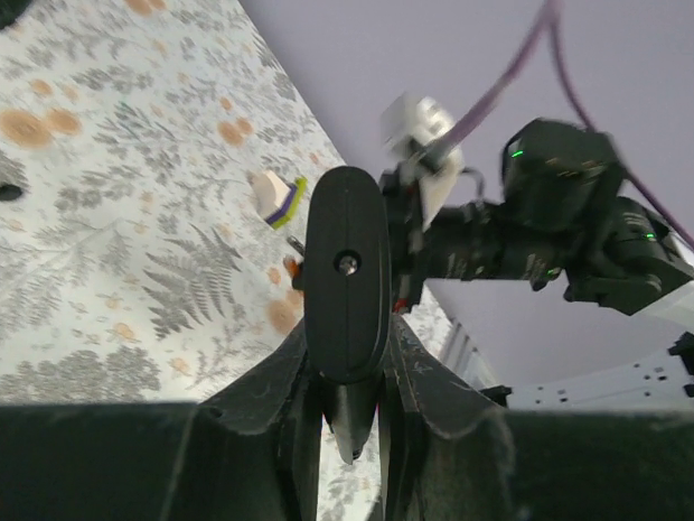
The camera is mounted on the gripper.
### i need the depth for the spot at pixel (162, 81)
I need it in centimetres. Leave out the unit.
60.5

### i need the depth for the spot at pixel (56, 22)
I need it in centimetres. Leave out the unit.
51.9

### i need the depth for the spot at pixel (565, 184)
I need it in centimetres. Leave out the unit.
30.0

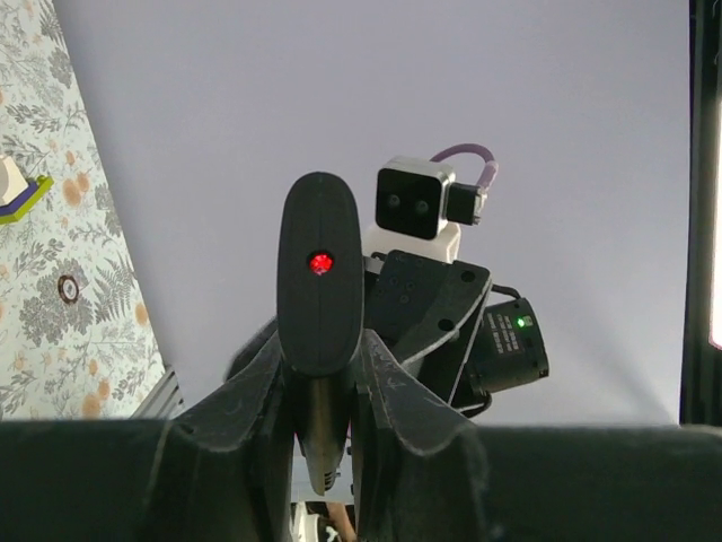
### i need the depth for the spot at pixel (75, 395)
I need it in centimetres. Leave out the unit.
60.4

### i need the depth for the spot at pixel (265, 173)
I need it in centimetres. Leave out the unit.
80.9

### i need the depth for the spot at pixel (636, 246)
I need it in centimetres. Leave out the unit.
84.8

